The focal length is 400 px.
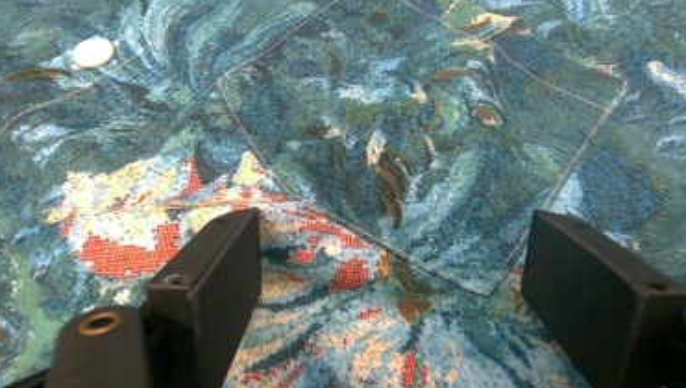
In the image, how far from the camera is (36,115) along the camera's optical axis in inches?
5.00

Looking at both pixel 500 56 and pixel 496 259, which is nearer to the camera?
pixel 496 259

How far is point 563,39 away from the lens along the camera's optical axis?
138 mm

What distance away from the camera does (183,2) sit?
0.490 feet

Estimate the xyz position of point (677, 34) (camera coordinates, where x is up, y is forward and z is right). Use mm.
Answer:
(55, 137, 116)

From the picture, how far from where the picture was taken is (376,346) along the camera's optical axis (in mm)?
94

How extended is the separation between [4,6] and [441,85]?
16.0 cm

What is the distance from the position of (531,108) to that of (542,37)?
31mm

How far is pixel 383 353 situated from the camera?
0.093m

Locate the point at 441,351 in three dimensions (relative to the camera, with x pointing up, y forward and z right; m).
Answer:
(-0.037, 0.093, 0.023)

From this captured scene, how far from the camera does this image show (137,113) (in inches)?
5.00

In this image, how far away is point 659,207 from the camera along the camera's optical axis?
0.350 feet

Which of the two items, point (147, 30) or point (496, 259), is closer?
point (496, 259)

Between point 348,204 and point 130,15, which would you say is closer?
point 348,204

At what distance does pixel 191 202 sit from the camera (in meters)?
0.111

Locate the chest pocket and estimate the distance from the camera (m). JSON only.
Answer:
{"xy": [424, 139], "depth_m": 0.120}

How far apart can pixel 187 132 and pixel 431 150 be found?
0.073 meters

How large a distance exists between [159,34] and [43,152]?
0.179ft

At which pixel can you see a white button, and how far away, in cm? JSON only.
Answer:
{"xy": [91, 52], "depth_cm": 13.9}
